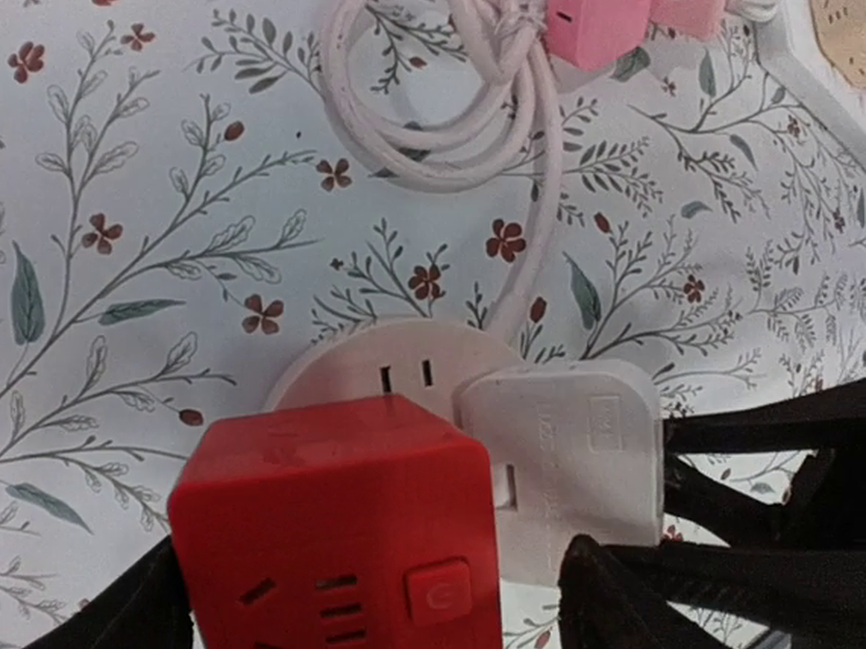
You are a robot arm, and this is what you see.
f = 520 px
<question>In the camera's image, would moving the white plug block at (571, 432) straight to the right head it toward the red cube adapter? Format: JSON</question>
<answer>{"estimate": "no"}</answer>
<question>A hand sweeping in sideways from the right side of the frame would come level with which one first, the red cube adapter or the white plug block at (571, 432)? Format: JSON</question>
<answer>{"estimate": "the white plug block"}</answer>
